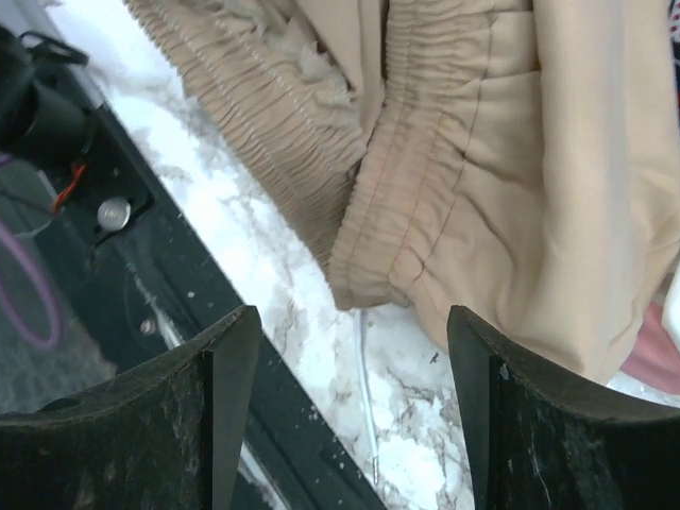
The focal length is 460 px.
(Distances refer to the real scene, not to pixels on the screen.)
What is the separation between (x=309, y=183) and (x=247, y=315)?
7.6 centimetres

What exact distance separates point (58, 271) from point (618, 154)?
0.429 metres

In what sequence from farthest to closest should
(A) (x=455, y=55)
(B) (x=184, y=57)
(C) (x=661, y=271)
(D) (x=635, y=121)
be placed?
(C) (x=661, y=271), (D) (x=635, y=121), (A) (x=455, y=55), (B) (x=184, y=57)

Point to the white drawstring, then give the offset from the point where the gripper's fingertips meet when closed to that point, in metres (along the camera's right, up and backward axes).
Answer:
[368, 409], offset (0.016, -0.094, -0.188)

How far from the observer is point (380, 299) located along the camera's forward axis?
0.203 meters

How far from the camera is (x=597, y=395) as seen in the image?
7.3cm

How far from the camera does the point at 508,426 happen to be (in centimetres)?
8.2

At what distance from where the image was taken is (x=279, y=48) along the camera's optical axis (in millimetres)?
169

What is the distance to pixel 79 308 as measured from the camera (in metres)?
0.403

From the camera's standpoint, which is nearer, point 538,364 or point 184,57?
point 538,364

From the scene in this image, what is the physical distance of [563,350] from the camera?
16.4cm

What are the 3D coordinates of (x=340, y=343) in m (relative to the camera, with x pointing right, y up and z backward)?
(0.001, -0.067, -0.349)

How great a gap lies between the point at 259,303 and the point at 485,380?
11.26 inches

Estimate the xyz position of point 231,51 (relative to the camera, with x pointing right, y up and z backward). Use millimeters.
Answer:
(-38, 71, -164)

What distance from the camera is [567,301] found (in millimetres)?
160

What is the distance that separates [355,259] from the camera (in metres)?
0.194
